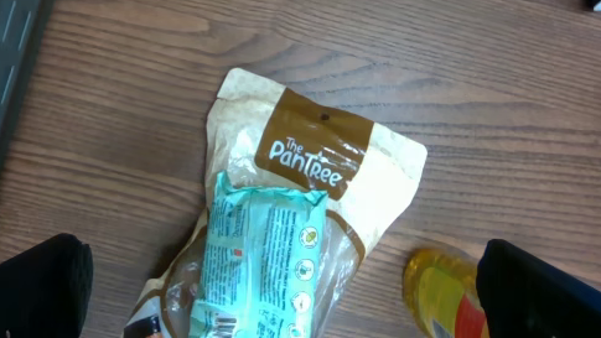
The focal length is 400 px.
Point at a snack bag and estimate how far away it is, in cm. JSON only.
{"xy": [291, 144], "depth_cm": 27.1}
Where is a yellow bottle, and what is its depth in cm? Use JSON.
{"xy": [440, 292], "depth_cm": 25.4}
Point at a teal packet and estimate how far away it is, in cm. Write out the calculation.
Pixel: (255, 296)
Edge pixels: (205, 254), (319, 269)
Apparent size = sqrt((319 - 205)**2 + (269 - 254)**2) = 115 px
True size ~ 7.1 cm
Depth = focal length * true size / apparent size = 400 * 7.1 / 115 = 24.7 cm
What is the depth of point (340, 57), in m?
0.314
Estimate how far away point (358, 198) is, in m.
0.273
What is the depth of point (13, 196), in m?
0.291
